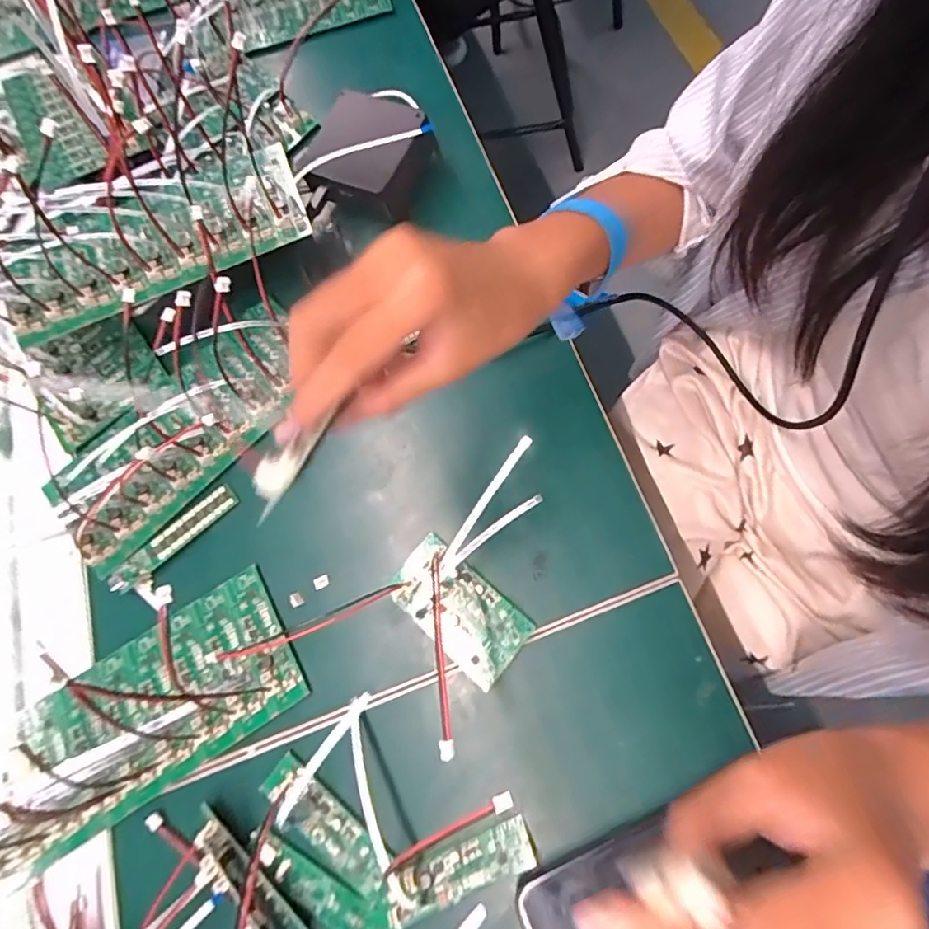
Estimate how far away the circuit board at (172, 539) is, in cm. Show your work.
Endpoints: (114, 592), (232, 490)
Real size: about 10.0 cm
Size in pixels = sqrt((232 - 114)^2 + (592 - 490)^2) = 156 px
Focal length: about 570 px
Depth = focal length * real size / size in pixels = 570 * 10.0 / 156 = 36.5 cm
